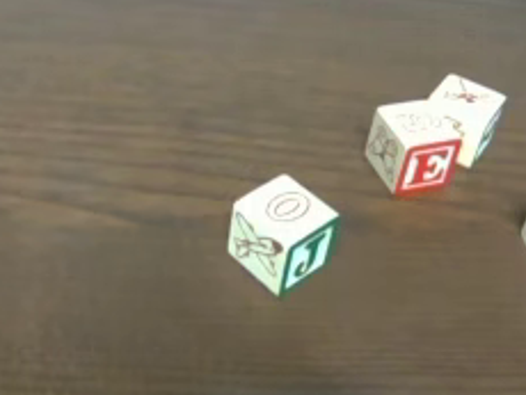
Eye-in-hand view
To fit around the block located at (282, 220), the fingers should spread 4.3 centimeters.
